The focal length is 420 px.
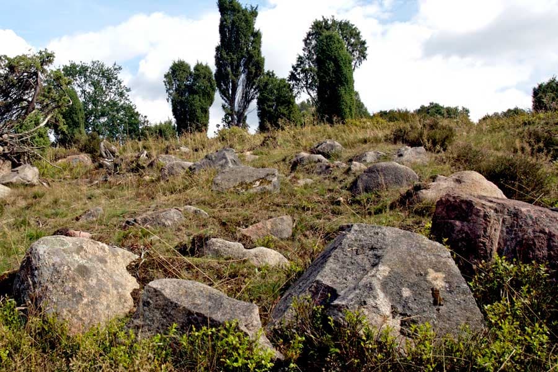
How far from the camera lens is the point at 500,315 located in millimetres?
2637

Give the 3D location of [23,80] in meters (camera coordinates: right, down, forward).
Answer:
(-5.34, -2.19, 8.73)

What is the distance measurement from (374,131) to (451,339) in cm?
821

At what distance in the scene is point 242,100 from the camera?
89.3 feet

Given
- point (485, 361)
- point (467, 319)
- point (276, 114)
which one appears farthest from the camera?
point (276, 114)

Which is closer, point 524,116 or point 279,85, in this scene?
point 524,116

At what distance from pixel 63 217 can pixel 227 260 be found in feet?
11.3

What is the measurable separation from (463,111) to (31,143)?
1190cm

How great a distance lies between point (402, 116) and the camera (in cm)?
1371

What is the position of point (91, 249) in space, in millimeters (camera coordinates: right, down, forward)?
(-1546, 524, 3449)

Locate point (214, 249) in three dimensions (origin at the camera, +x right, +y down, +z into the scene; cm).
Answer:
(-65, 64, 422)

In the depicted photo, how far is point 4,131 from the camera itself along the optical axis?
29.0 feet

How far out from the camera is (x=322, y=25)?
98.0 feet

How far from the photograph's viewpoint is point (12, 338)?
2611mm

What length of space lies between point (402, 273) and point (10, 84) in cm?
903

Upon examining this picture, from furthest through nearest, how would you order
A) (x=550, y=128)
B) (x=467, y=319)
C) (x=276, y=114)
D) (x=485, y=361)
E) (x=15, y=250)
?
(x=276, y=114)
(x=550, y=128)
(x=15, y=250)
(x=467, y=319)
(x=485, y=361)

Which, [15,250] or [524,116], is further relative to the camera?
[524,116]

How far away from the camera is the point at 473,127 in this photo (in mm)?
10203

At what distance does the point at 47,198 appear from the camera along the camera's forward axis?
7195 millimetres

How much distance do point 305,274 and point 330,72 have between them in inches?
609

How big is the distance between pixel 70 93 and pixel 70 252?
22.6 meters

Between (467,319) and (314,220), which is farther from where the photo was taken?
(314,220)

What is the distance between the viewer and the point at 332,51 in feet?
56.2
